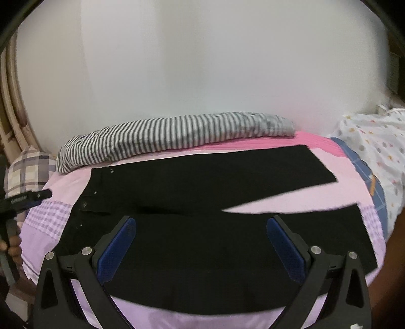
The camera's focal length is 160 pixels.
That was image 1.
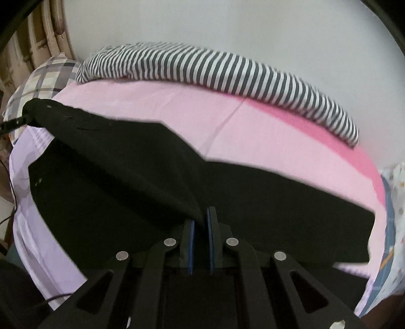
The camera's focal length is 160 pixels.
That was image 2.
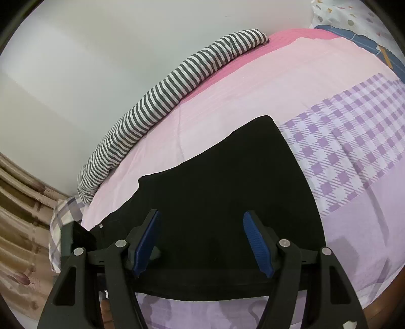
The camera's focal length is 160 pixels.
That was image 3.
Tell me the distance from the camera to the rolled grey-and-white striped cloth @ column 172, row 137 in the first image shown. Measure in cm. 47.8
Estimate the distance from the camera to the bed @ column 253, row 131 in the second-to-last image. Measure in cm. 26.7
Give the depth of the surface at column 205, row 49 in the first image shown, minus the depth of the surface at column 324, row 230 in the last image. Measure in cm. 31.9
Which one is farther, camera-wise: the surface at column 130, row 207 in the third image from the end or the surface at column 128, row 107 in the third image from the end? surface at column 128, row 107 in the third image from the end
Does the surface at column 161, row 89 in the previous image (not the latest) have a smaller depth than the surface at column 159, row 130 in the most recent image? Yes
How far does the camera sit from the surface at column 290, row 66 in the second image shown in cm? 31.4
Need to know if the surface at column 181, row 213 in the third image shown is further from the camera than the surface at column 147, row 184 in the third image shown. No
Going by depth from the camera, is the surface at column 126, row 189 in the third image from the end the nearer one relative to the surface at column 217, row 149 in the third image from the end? Yes
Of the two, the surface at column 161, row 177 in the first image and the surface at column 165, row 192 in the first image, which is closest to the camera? surface at column 165, row 192 in the first image
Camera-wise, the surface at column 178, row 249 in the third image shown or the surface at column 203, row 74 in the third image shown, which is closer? surface at column 178, row 249 in the third image shown
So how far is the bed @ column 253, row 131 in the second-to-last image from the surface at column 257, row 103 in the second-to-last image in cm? 10.7
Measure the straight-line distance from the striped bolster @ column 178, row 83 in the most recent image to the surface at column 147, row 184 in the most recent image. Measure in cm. 29.5
